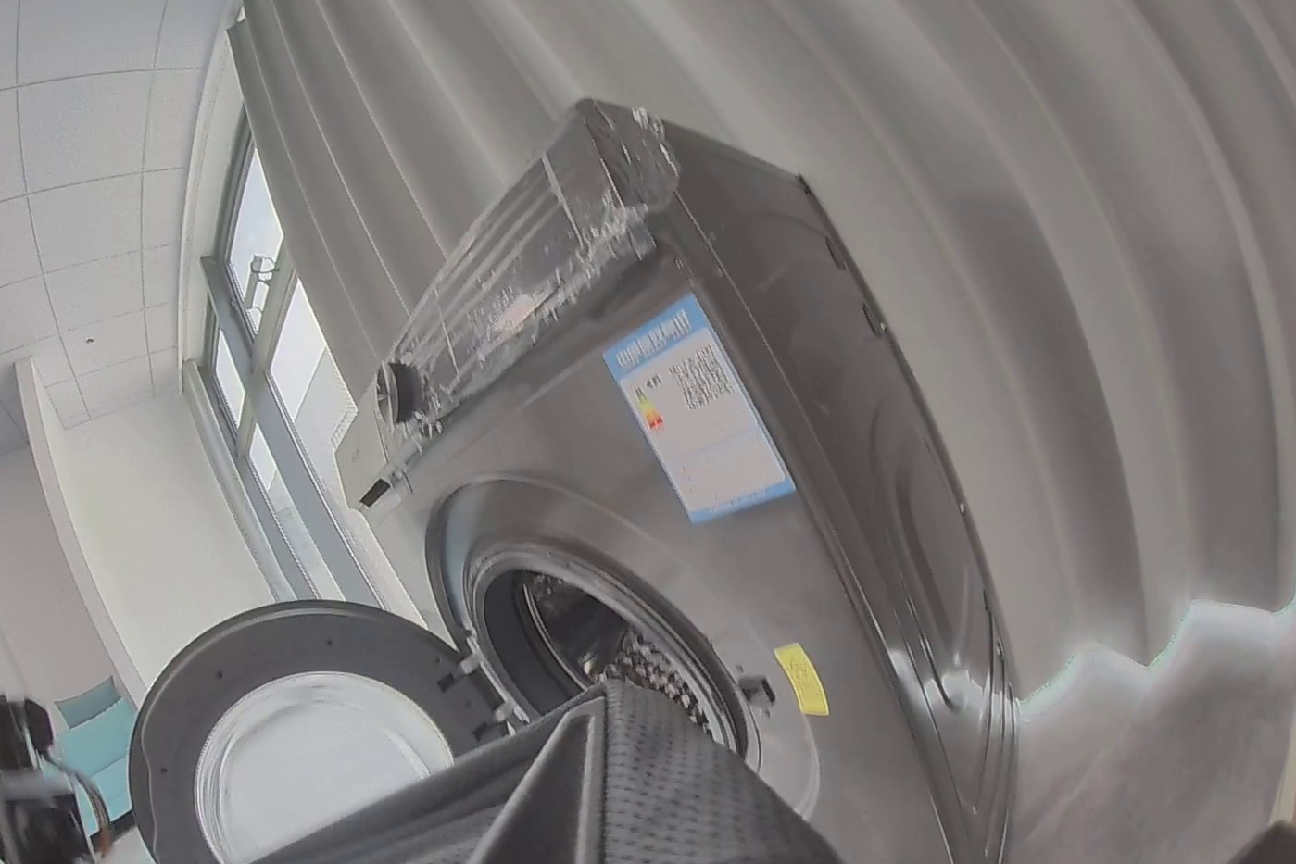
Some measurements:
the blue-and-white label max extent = 10.9 centimeters
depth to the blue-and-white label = 24.6 centimeters
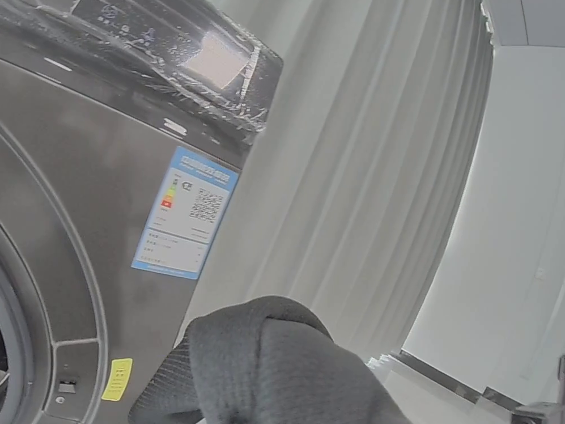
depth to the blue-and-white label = 25.3 centimeters
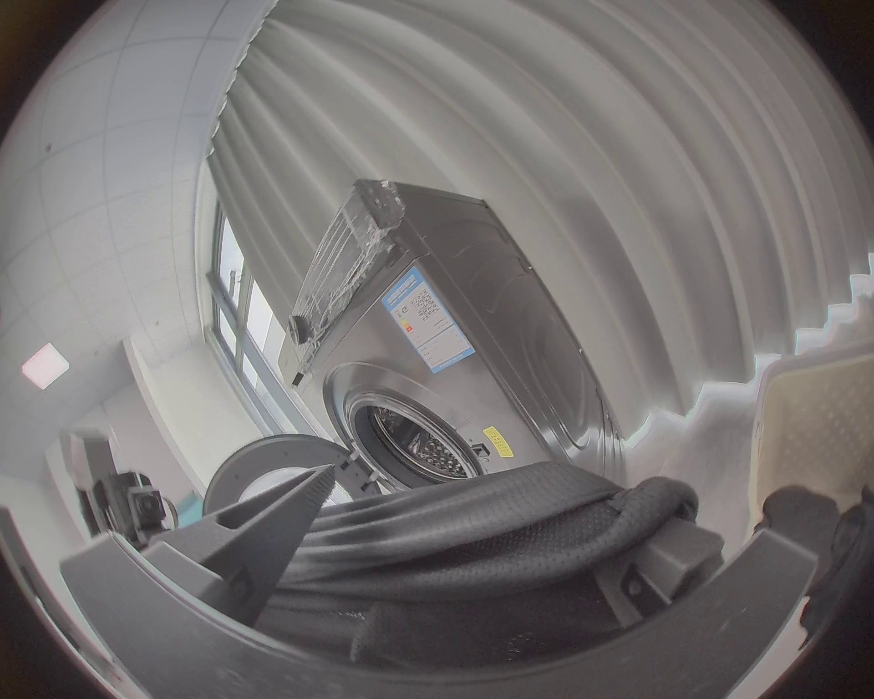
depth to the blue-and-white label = 25.8 centimeters
